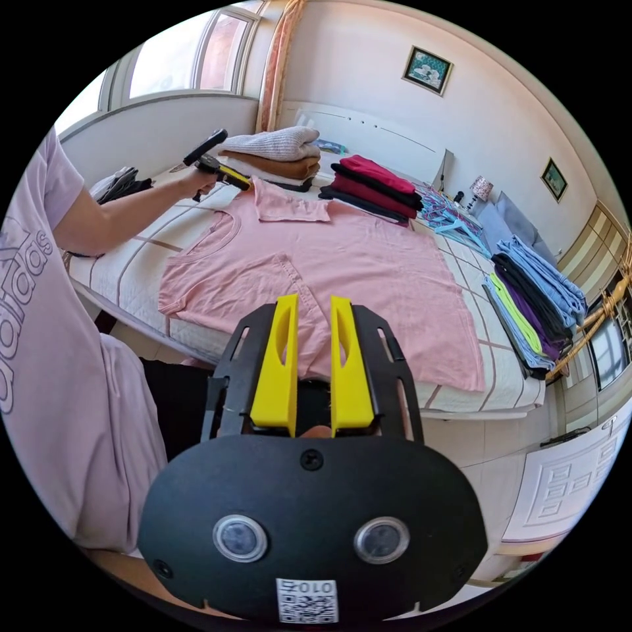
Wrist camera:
> What's the distance to the spot at column 257, row 291 from the camera position? [inches] Just the number.
12.1
> Depth of the spot at column 154, row 276 from the viewer? [inches] Just the number.
11.4
> Looking at this photo, is the spot at column 270, row 274 or the spot at column 272, row 378 farther from where the picture was taken?
spot at column 270, row 274
> How far would I have to move to get from the spot at column 257, row 291 to the spot at column 479, row 366 in a straight line? [inches] Just the number.
19.7
> Please tell me whether the spot at column 479, row 366 or the spot at column 210, row 194 is farther from the camera.
spot at column 210, row 194
> please estimate depth for the spot at column 256, row 399
[inches] Just the number.
2.6
> Taking depth into account, what's the distance between the spot at column 210, row 194 and the spot at column 256, row 399? [inches] Just the number.
28.6
